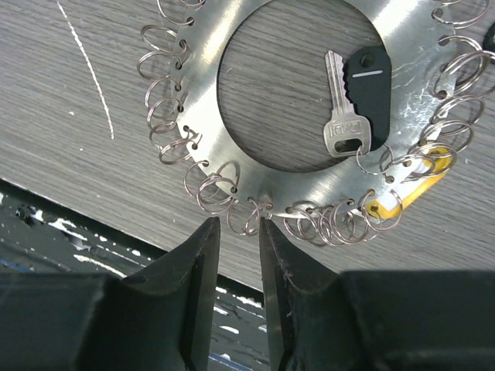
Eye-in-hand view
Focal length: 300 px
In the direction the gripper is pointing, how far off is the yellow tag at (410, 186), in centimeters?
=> 2.0 centimetres
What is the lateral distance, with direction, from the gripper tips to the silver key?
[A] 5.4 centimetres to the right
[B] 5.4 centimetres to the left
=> A
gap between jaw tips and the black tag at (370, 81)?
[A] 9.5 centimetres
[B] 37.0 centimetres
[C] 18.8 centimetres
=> A
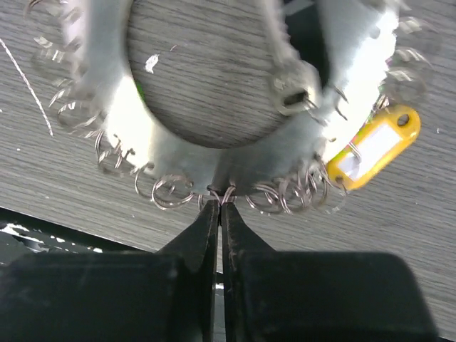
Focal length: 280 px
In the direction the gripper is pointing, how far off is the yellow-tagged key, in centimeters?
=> 0.8 centimetres
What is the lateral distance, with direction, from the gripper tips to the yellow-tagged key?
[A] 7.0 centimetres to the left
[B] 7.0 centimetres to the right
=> B
